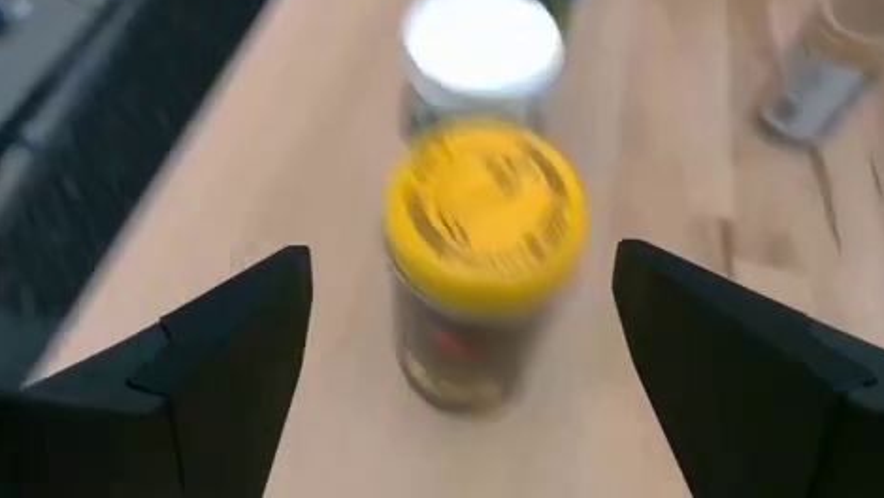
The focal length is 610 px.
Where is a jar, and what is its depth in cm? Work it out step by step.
Pixel: (483, 195)
Edge pixels: (385, 222), (548, 300)
Span in the image = √((548 - 385)² + (300 - 222)²) = 181 px
Actual span ≈ 4.3 cm
Depth = focal length · actual span / span in the image = 610 · 4.3 / 181 = 14.5 cm
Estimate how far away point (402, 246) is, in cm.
14.7
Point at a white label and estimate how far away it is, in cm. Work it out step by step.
Pixel: (822, 83)
Edge pixels: (784, 84), (840, 112)
Span in the image = √((840 - 784)² + (112 - 84)²) = 63 px
Actual span ≈ 4.2 cm
Depth = focal length · actual span / span in the image = 610 · 4.2 / 63 = 40.7 cm
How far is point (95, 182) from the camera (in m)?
0.676
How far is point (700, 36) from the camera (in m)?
0.553
